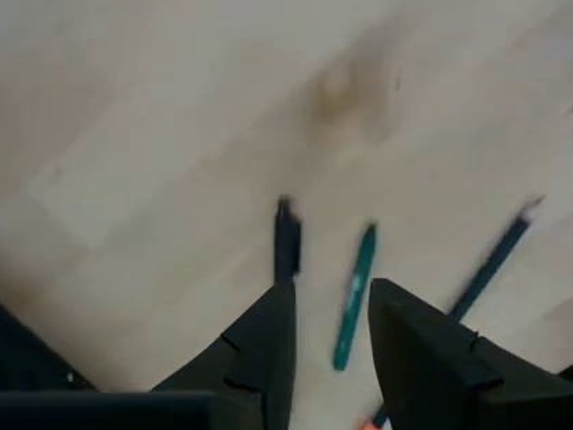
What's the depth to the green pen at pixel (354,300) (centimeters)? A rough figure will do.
Roughly 24 centimeters from the viewpoint.
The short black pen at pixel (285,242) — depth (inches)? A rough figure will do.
Its depth is about 9 inches.
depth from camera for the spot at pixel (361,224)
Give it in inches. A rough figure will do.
It's roughly 9 inches from the lens.
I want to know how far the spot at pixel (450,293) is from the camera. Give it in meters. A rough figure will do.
0.25 meters from the camera.
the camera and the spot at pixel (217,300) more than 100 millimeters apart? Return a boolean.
true
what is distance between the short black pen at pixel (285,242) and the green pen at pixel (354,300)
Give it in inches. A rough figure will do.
roughly 2 inches
